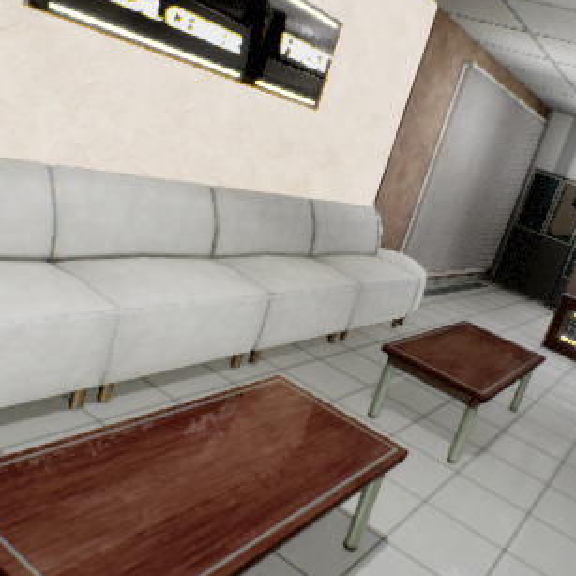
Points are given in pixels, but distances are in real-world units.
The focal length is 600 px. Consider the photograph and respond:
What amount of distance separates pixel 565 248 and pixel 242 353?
7.33m

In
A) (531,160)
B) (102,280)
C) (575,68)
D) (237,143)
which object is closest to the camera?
(102,280)

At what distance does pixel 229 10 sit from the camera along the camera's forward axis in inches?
162

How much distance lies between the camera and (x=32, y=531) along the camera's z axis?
181 centimetres

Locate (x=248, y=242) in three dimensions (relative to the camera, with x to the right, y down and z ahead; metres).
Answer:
(-0.27, -0.36, 4.82)

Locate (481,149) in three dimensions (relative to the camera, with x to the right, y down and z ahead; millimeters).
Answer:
(2736, -1965, 8077)

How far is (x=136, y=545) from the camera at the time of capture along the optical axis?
1838 mm

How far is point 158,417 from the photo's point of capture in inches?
98.8

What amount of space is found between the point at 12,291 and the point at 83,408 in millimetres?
766

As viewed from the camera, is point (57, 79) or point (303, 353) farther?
point (303, 353)

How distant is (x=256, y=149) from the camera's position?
16.1 feet

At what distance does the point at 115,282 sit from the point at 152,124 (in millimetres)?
1174

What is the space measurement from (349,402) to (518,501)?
1340mm

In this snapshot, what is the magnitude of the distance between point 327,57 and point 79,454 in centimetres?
383

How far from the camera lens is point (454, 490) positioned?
3525 mm

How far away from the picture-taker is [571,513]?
3.59 meters

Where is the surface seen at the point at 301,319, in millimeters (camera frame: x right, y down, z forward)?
(131, 240, 4658)

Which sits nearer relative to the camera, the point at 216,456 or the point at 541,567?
the point at 216,456

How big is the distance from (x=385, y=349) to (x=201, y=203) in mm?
1658

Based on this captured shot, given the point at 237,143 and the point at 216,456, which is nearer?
the point at 216,456

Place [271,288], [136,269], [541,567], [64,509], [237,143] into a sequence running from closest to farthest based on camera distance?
[64,509] → [541,567] → [136,269] → [271,288] → [237,143]

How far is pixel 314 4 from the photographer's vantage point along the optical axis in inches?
186

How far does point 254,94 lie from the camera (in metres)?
4.66
